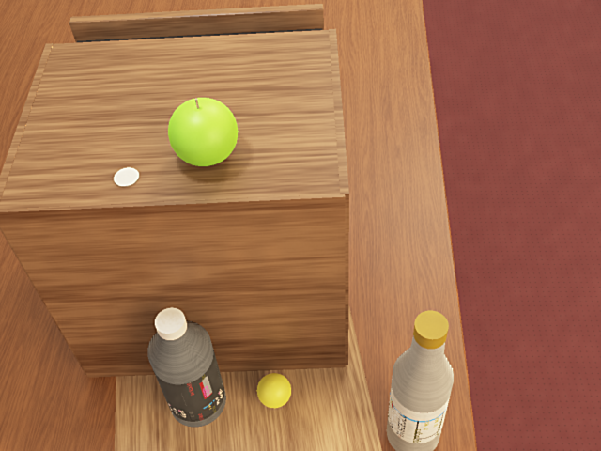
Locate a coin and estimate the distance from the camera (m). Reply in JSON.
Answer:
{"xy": [126, 177], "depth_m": 0.659}

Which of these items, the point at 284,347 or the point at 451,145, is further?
the point at 451,145

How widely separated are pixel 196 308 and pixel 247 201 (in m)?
0.183

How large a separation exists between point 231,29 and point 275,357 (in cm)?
39.4

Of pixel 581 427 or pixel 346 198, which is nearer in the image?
pixel 346 198

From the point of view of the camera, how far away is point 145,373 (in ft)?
2.875

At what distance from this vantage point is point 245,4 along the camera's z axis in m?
1.378

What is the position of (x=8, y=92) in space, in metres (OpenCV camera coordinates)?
(-0.506, -0.230, 1.243)

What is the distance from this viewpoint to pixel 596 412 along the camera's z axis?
1561mm

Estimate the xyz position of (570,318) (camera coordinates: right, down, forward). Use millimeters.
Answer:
(646, 221, 1715)

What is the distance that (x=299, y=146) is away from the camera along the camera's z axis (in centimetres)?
67.7

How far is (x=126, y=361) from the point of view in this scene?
852 millimetres

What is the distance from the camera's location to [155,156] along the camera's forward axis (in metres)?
0.678

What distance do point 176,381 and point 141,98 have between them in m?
0.295

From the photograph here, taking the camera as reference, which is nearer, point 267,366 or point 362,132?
point 267,366

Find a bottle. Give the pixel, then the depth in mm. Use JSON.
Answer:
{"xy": [186, 369], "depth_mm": 737}

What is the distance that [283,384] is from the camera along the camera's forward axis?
82.3 cm

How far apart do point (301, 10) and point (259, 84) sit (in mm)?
150

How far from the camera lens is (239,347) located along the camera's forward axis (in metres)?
0.831
